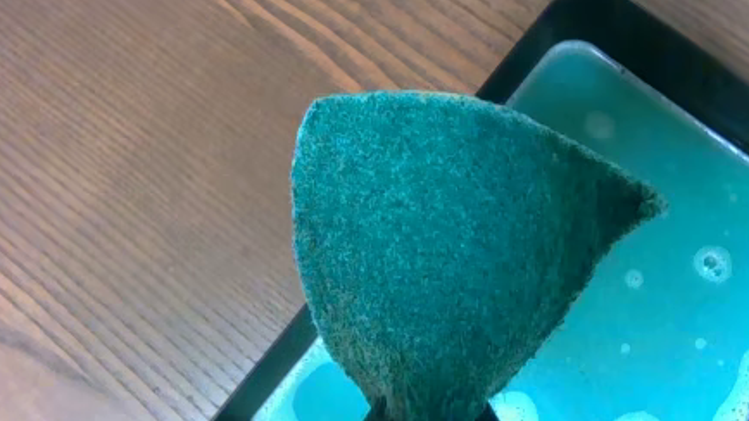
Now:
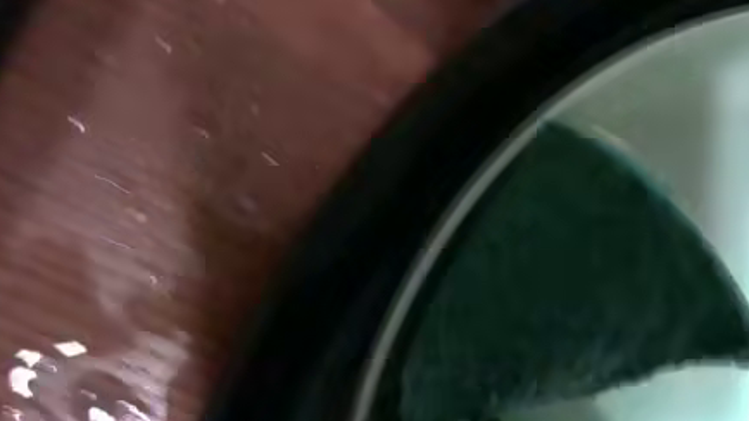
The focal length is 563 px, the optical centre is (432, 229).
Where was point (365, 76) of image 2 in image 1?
out of view
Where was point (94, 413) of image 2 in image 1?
out of view
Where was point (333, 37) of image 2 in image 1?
out of view
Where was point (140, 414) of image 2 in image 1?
out of view
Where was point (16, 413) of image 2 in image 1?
out of view
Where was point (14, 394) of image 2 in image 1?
out of view
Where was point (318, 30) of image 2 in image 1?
out of view
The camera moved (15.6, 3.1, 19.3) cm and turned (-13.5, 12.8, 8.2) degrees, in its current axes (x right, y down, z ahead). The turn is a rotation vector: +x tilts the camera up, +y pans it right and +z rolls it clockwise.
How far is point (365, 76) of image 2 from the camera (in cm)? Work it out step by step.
In image 1: out of view, so can't triangulate
Depth by eye ≈ 10.8 cm
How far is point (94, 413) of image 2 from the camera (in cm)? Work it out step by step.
In image 1: out of view, so can't triangulate
Depth by eye ≈ 10.1 cm
